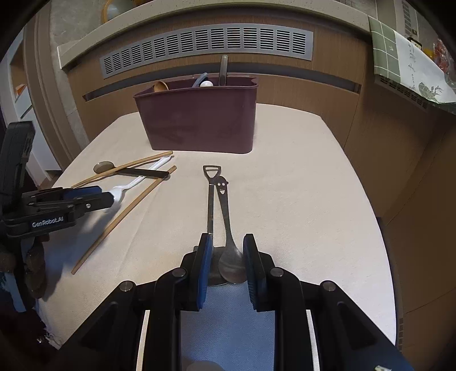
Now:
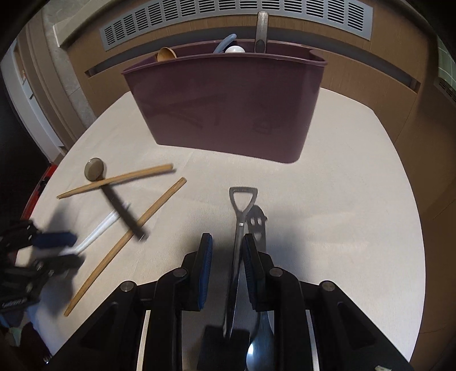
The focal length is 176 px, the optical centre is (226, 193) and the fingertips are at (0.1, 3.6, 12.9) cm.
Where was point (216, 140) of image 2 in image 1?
[195, 144]
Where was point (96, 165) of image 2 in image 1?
[105, 164]
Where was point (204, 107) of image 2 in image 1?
[187, 121]
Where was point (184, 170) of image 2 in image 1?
[175, 161]
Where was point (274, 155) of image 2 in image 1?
[233, 150]
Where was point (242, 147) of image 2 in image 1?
[212, 147]
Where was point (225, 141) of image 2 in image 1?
[201, 143]
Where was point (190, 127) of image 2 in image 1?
[178, 135]
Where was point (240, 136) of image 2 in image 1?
[210, 139]
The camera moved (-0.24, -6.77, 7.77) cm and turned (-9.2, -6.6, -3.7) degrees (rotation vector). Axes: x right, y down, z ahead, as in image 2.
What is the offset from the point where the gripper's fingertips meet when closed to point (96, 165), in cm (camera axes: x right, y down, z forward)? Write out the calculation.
Same point in image 1: (105, 164)
Lens distortion: large, but it mostly cancels out here
With the camera's turn undone = (105, 164) rotated by (9.2, 6.6, 3.7) degrees = (131, 130)
Disparity in x = 131 - 96 = 35 px
Pixels from centre = 131 - 226 = -95 px
Depth = (focal length * move right - pixels from centre * move ahead) / disparity = (176 * (-0.24) - (-95) * 7.77) / 35 = (-42.24 - (-738.15)) / 35 = 695.91 / 35 = 19.9 cm
Right of the camera ~ -18.8 cm
Down from the camera ~ -4.1 cm
Offset = (right, down, depth) - fingertips = (-18.8, -4.1, 19.9) - (0.1, 3.6, 12.9) = (-18.9, -7.7, 7.0) cm
Between the fingers? no
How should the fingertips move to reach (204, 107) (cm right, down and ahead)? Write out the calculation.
Same point in image 1: (187, 121)
Lens distortion: too large to triangulate
Depth ~ 13.9 cm
Right of the camera ~ -1.9 cm
Down from the camera ~ -7.5 cm
Offset = (right, down, depth) - fingertips = (-1.9, -7.5, 13.9) - (0.1, 3.6, 12.9) = (-2.0, -11.1, 1.0) cm
Between the fingers? no
